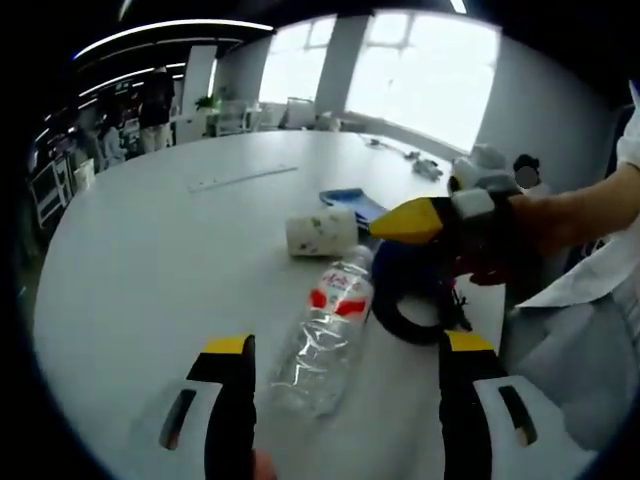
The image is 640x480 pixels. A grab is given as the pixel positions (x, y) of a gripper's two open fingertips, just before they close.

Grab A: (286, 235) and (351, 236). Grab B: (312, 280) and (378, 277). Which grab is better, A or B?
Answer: B

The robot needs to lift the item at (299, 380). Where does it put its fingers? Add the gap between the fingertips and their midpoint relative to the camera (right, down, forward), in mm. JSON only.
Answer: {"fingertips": [[298, 293], [376, 297]], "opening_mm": 78, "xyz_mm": [-1, 48, 201]}

